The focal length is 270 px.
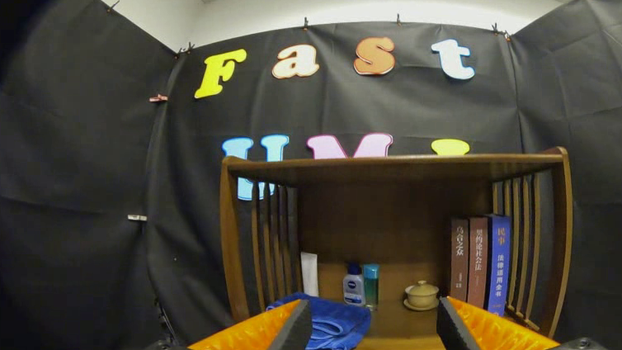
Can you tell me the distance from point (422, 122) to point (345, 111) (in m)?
0.34

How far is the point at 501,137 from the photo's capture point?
97.7 cm

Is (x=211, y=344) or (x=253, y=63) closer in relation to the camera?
(x=211, y=344)

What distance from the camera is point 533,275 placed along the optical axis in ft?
1.10

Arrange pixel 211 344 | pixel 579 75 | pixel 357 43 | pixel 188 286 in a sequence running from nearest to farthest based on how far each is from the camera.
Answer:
1. pixel 211 344
2. pixel 579 75
3. pixel 188 286
4. pixel 357 43

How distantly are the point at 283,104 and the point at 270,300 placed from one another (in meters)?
0.98

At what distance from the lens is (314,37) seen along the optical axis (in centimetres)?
134.7

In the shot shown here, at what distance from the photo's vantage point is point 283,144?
1.16 m

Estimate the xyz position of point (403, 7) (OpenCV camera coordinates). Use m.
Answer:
(0.518, -1.311, 1.397)

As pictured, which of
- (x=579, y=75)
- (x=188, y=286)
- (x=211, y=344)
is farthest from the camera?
(x=188, y=286)

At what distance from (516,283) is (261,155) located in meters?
1.06

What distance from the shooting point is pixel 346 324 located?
16.46 inches

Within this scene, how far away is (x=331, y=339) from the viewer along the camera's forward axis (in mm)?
392

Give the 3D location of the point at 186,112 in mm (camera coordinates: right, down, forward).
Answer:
(-677, -375, 1288)

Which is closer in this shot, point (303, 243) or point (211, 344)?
point (211, 344)

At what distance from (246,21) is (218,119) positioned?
0.99m

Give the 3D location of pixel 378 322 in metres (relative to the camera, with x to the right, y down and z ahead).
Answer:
(0.132, 0.379, 0.508)

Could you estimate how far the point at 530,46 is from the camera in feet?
3.20

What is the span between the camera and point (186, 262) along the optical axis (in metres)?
1.17

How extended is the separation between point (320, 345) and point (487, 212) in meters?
0.56

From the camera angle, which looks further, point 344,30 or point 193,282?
point 344,30

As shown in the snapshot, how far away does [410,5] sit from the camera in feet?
4.58

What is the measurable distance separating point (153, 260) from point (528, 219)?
1.47 meters
